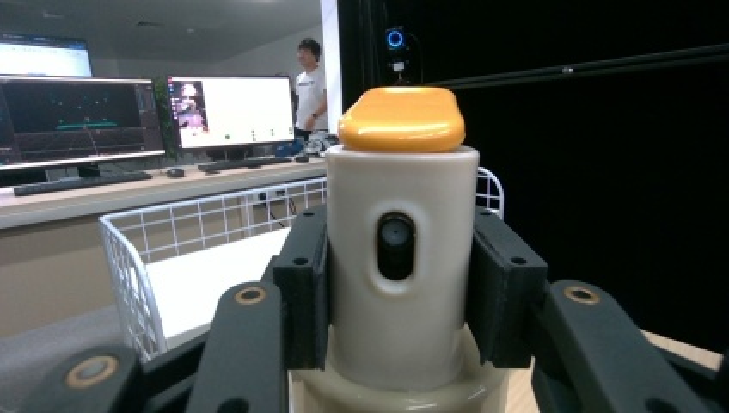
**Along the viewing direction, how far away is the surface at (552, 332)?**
The camera is separated from the surface at (552, 332) by 0.067 metres.

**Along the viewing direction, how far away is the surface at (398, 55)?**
The camera is separated from the surface at (398, 55) by 1.420 metres.

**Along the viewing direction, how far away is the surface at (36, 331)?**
The camera is separated from the surface at (36, 331) by 1.291 metres.

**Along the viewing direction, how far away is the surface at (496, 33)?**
The camera is separated from the surface at (496, 33) by 1.198 metres.

